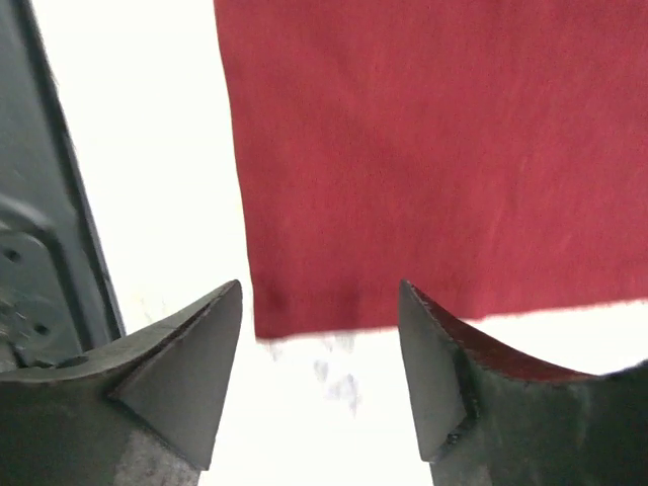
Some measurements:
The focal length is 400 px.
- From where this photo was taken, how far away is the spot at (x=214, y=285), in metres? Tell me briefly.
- The camera sees the spot at (x=214, y=285) at a depth of 0.201m.
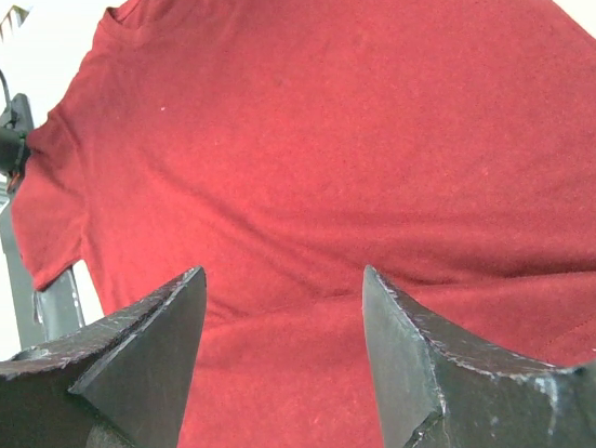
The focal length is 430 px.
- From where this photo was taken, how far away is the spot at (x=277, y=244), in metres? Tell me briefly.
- The camera sees the spot at (x=277, y=244) at a depth of 0.334m.
